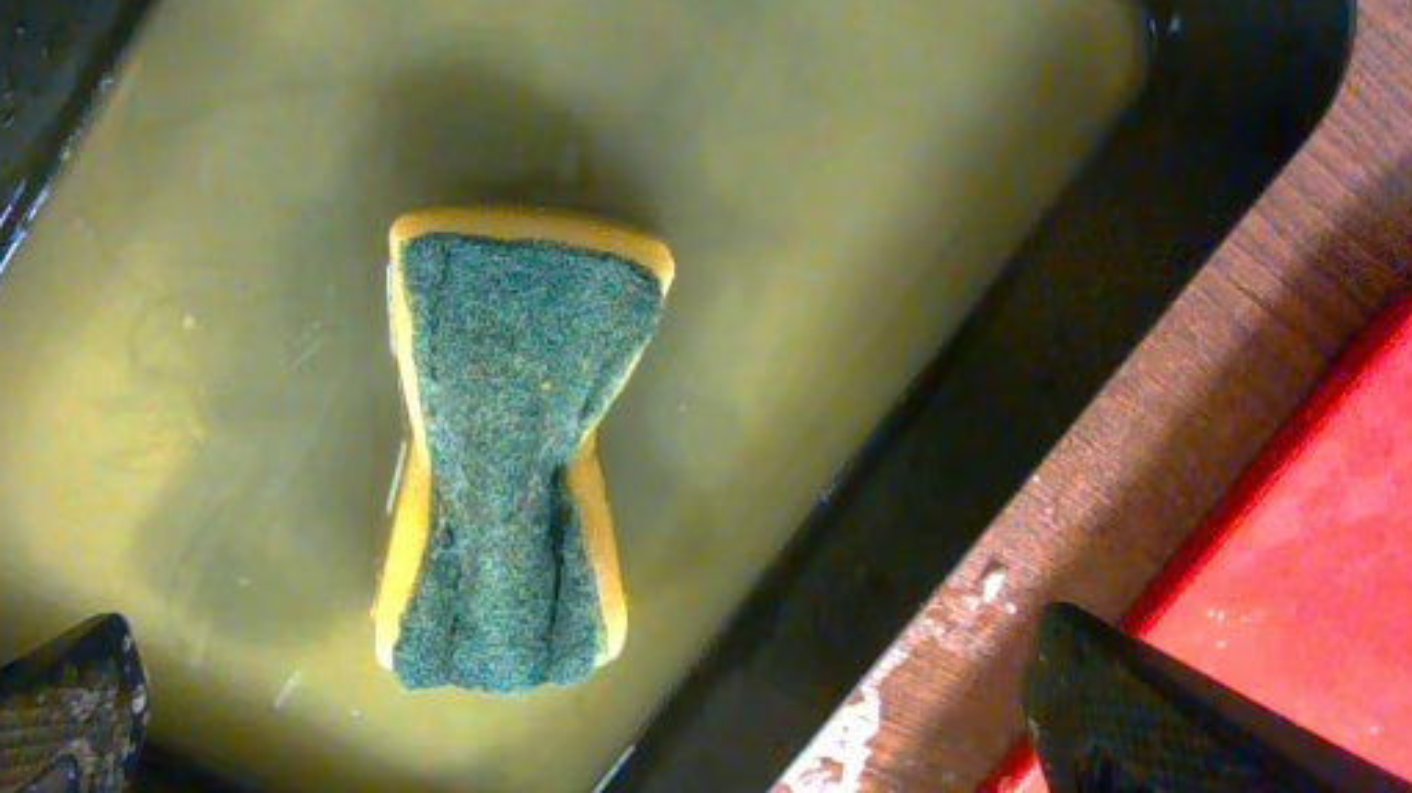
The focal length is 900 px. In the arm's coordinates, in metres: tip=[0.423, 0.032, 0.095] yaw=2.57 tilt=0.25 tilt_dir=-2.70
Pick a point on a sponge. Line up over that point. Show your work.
Sponge: pixel (523, 285)
Spot straight below the gripper: (533, 423)
Offset right in the picture ≈ -0.001 m
Offset up in the picture ≈ 0.026 m
Picture right, in the arm's axes = (cos(yaw), sin(yaw)) = (cos(2.57), sin(2.57)) = (-0.841, 0.541)
Picture up, in the arm's axes = (-sin(yaw), cos(yaw)) = (-0.541, -0.841)
Move = offset right · picture right + offset up · picture up = -0.001 · (-0.841, 0.541) + 0.026 · (-0.541, -0.841) = (-0.013, -0.022) m
New position = tip + move = (0.423, 0.032) + (-0.013, -0.022) = (0.410, 0.010) m
Length of the move = √((-0.013)² + (-0.022)²) = 0.026 m
Lined up before the move (within 0.02 m)? 0.026 ≥ 0.02, so no
